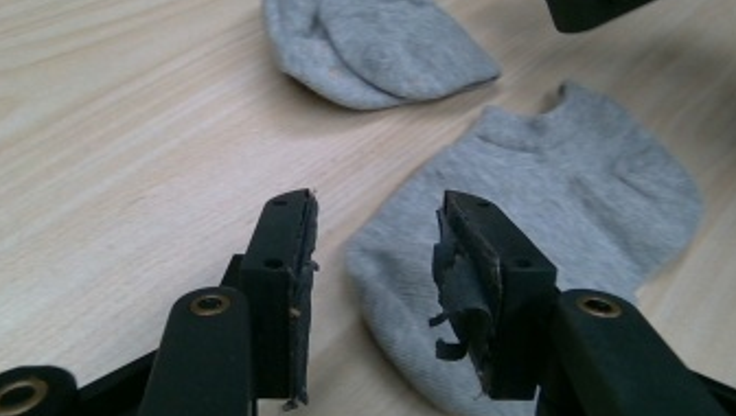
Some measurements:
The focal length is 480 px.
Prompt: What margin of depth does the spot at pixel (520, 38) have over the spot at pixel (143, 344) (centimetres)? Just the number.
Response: 10.8

